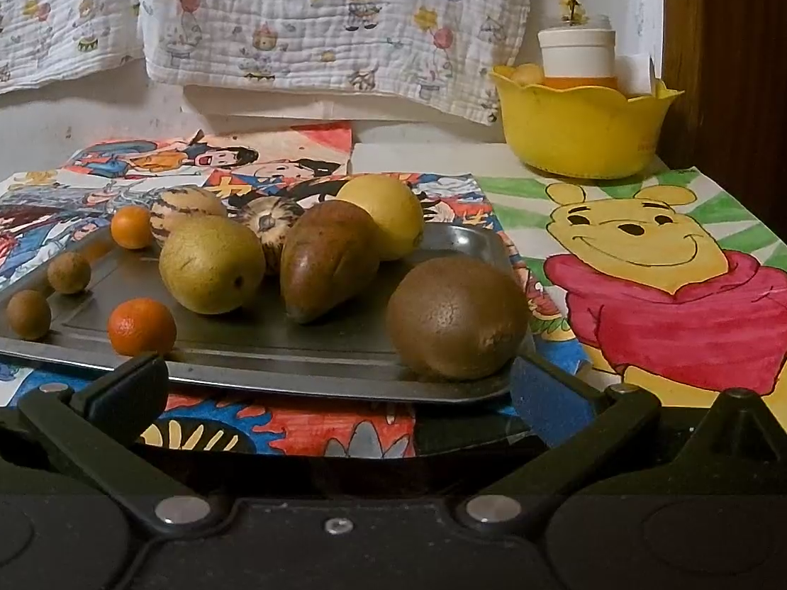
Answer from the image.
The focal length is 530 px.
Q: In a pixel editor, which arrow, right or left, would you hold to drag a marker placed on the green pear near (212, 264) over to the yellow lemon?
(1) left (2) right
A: 2
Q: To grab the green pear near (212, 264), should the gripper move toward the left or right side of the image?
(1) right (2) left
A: 2
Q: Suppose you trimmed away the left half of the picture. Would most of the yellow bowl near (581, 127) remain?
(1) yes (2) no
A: 1
